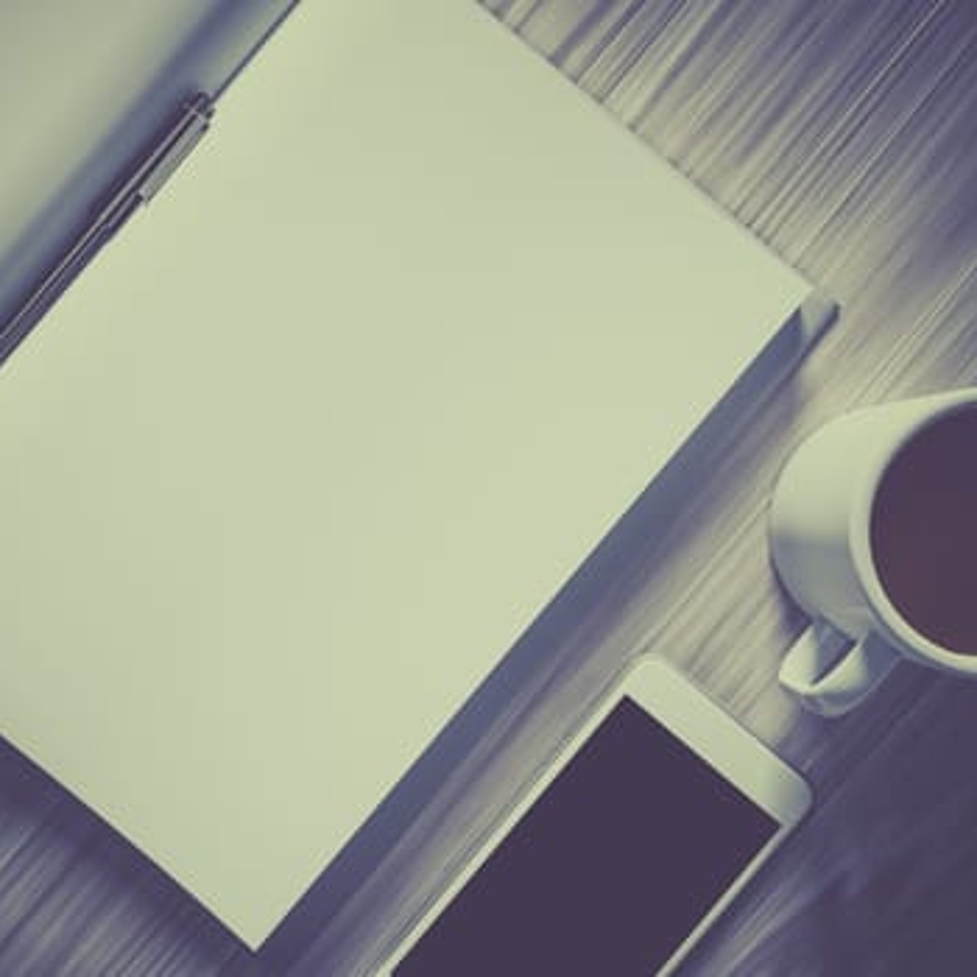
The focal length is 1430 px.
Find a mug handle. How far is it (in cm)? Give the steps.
Position in the image: (836, 668)
Edge pixels: (780, 676), (897, 660)
Span in pixels = sqrt((897 - 780)^2 + (676 - 660)^2) = 118 px
Real span: about 3.5 cm
Distance from the camera = focal length * real span / span in pixels = 1430 * 3.5 / 118 = 42.4 cm
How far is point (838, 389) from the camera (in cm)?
45.9
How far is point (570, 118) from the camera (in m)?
0.406
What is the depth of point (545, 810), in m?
0.458
